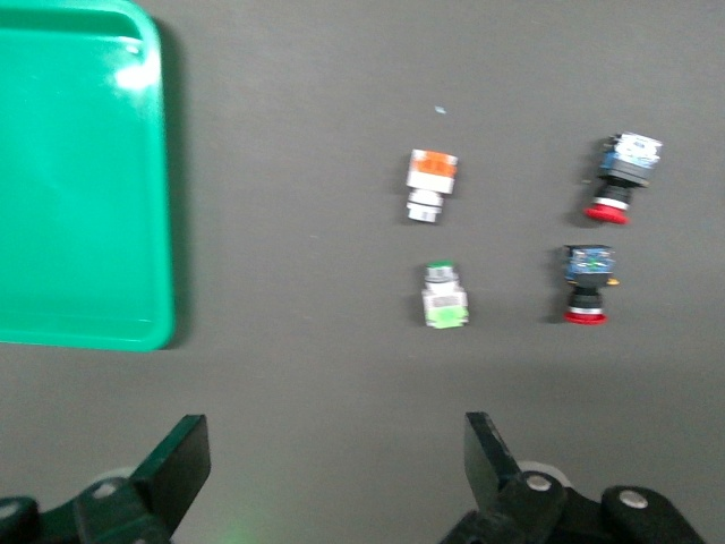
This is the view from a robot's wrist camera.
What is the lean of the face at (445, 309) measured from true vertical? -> Approx. 87 degrees
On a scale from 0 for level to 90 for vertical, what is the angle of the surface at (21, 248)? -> Approx. 0 degrees
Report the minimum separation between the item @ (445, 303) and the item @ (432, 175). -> Approx. 0.04 m
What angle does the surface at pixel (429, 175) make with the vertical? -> Approx. 89 degrees
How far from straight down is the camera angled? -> Approx. 13 degrees
